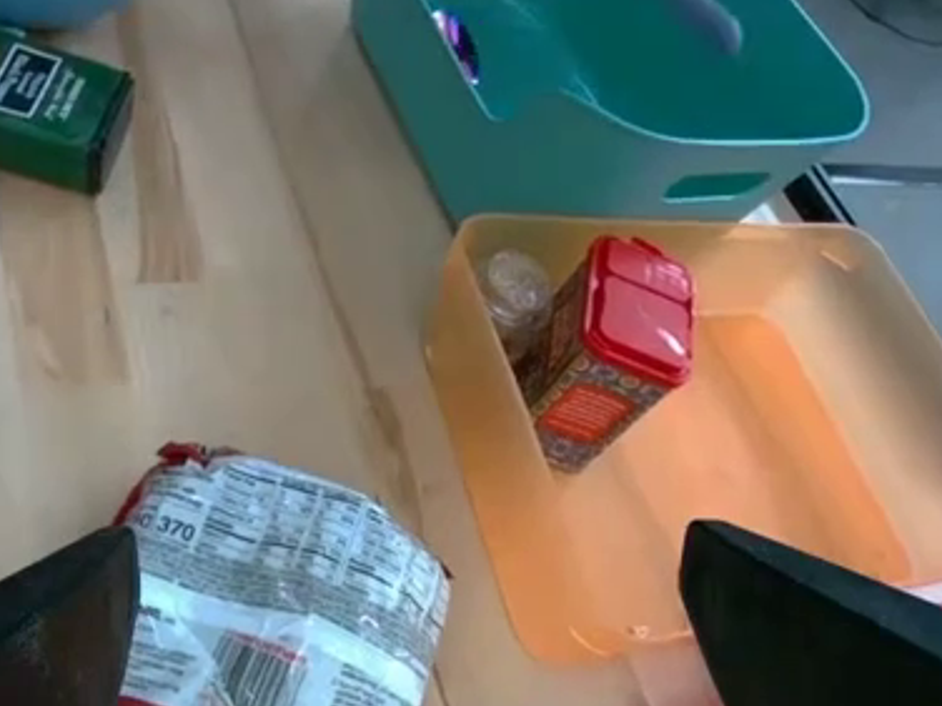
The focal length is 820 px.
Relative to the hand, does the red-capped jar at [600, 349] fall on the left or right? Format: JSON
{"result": "right"}
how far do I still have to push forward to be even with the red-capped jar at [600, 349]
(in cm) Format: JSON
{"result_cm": 20.6}
